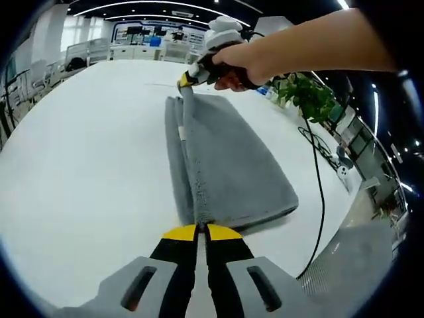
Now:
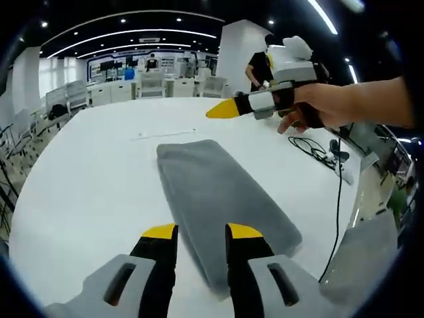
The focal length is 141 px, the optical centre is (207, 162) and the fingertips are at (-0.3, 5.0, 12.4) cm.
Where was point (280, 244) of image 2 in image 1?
[275, 201]
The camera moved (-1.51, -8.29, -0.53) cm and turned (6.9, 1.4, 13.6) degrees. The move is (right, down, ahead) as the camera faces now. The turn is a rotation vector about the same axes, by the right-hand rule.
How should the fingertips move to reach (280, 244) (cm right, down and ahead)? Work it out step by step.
In image 1: (275, 201)
Lens distortion: too large to triangulate
Depth by eye ≈ 18.2 cm
Right of the camera ≈ 12.2 cm
Down from the camera ≈ 13.6 cm
Offset = (right, down, depth) - fingertips = (12.2, 13.6, 18.2) - (-0.3, 5.0, 12.4) = (12.5, 8.6, 5.8) cm
Between the fingers? no
